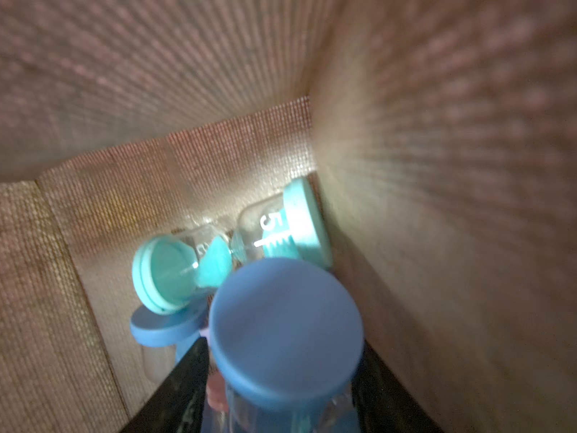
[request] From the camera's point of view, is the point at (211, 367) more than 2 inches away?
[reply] yep
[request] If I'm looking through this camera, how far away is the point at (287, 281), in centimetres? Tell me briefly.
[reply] The range from the camera to the point at (287, 281) is 8.9 centimetres.
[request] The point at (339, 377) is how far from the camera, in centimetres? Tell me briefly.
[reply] The point at (339, 377) lies at roughly 6.8 centimetres from the camera.
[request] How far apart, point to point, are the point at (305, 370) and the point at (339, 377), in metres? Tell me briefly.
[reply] A string stretched from the point at (305, 370) to the point at (339, 377) would measure 0.009 metres.
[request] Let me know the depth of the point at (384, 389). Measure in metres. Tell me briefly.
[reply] From the viewpoint of this photo, the point at (384, 389) is 0.070 metres away.
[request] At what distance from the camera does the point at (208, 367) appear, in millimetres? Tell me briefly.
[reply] The point at (208, 367) sits 81 millimetres from the camera.
